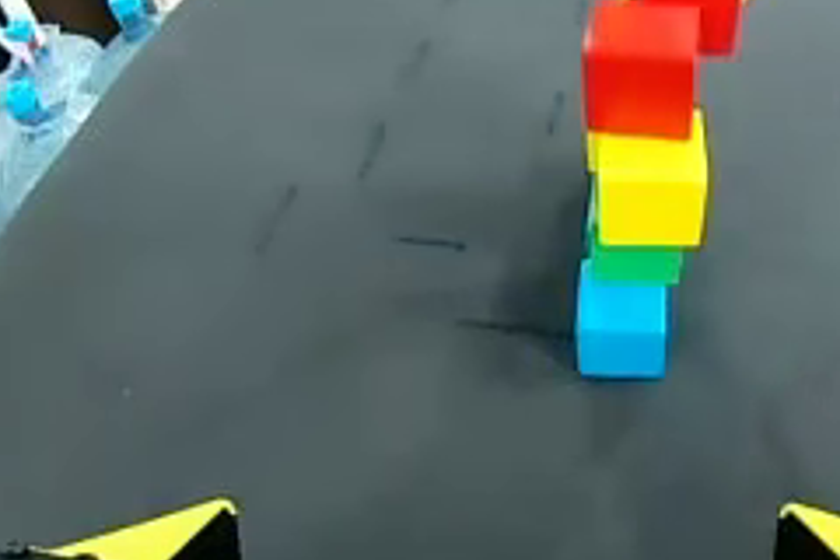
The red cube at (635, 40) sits 19.3 cm from the camera.
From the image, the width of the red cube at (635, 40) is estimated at 2.9 cm.
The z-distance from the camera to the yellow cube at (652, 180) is 20.2 cm.
